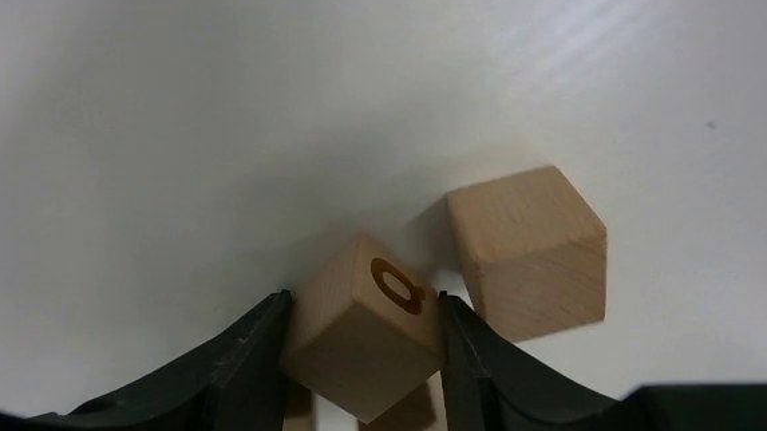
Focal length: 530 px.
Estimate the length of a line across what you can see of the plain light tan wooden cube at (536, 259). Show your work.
Real span ~ 3.9 cm
Endpoints: (515, 174), (554, 330)
Apparent span = sqrt((554 - 515)**2 + (330 - 174)**2) = 161 px
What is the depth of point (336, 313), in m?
0.115
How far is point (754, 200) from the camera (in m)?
0.150
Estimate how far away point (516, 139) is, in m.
0.130
